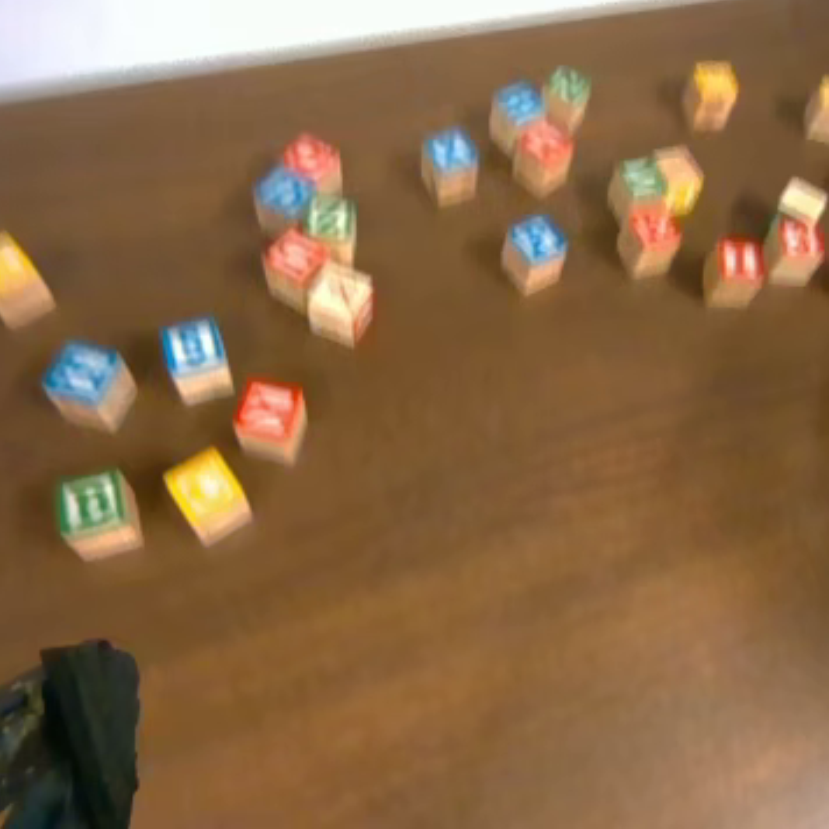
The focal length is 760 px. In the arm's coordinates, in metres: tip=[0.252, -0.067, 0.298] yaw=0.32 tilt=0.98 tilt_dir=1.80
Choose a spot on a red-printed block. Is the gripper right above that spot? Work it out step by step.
Red-printed block: pixel (271, 408)
Spot straight below the gripper: (418, 795)
Error right in the picture ≈ -0.095 m
Error up in the picture ≈ 0.188 m
Picture right, in the arm's axes = (cos(yaw), sin(yaw)) = (cos(0.32), sin(0.32)) = (0.949, 0.315)
Picture up, in the arm's axes = (-sin(yaw), cos(yaw)) = (-0.315, 0.949)
Move = error right × picture right + error up × picture up = -0.095 × (0.949, 0.315) + 0.188 × (-0.315, 0.949) = (-0.149, 0.148) m
New position = tip + move = (0.252, -0.067) + (-0.149, 0.148) = (0.103, 0.081) m
Length of the move = √((-0.149)² + 0.148²) = 0.210 m
Lined up (within 0.02 m)? 0.210 ≥ 0.02, so no
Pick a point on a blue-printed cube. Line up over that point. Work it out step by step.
Blue-printed cube: pixel (194, 352)
Spot straight below the gripper: (418, 795)
Error right in the picture ≈ -0.142 m
Error up in the picture ≈ 0.220 m
Picture right, in the arm's axes = (cos(yaw), sin(yaw)) = (cos(0.32), sin(0.32)) = (0.949, 0.315)
Picture up, in the arm's axes = (-sin(yaw), cos(yaw)) = (-0.315, 0.949)
Move = error right × picture right + error up × picture up = -0.142 × (0.949, 0.315) + 0.220 × (-0.315, 0.949) = (-0.204, 0.164) m
New position = tip + move = (0.252, -0.067) + (-0.204, 0.164) = (0.048, 0.097) m
Length of the move = √((-0.204)² + 0.164²) = 0.262 m
Lined up before the move (within 0.02 m)? 0.262 ≥ 0.02, so no
